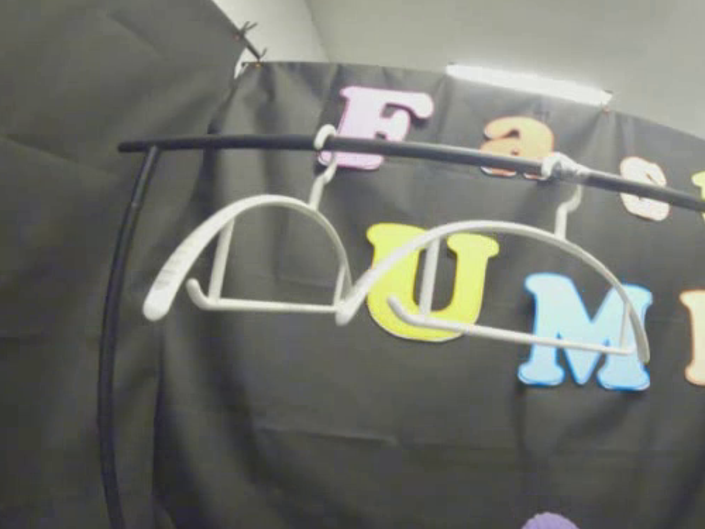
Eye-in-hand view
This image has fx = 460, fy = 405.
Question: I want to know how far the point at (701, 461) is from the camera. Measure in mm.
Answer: 740 mm from the camera.

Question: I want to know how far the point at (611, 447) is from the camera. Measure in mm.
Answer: 803 mm from the camera.

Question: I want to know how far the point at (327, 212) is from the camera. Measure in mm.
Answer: 1168 mm from the camera.

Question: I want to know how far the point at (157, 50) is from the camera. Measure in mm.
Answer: 1000 mm from the camera.

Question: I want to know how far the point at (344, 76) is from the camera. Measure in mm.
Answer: 1332 mm from the camera.

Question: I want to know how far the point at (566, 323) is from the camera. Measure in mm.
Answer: 946 mm from the camera.

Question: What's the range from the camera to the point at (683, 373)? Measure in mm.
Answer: I'd say 826 mm.

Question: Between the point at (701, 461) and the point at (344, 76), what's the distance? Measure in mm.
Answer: It's about 1606 mm.

